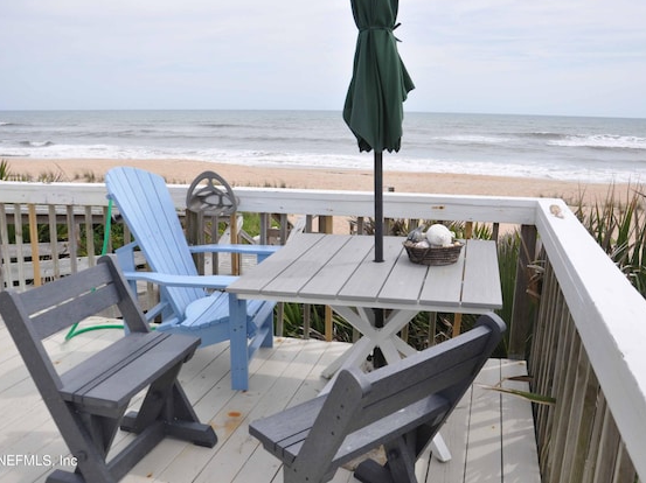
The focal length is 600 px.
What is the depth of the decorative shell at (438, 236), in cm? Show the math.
Edges: (425, 235), (454, 235)
True span ≈ 12.9 cm
Span in the image = 454 − 425 = 29 px
Distance = focal length × true span / span in the image = 600 × 12.9 / 29 = 266.9 cm
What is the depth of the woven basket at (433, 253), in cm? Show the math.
Edges: (403, 247), (462, 247)
True span ≈ 26.2 cm
Span in the image = 462 − 403 = 59 px
Distance = focal length × true span / span in the image = 600 × 26.2 / 59 = 266.4 cm
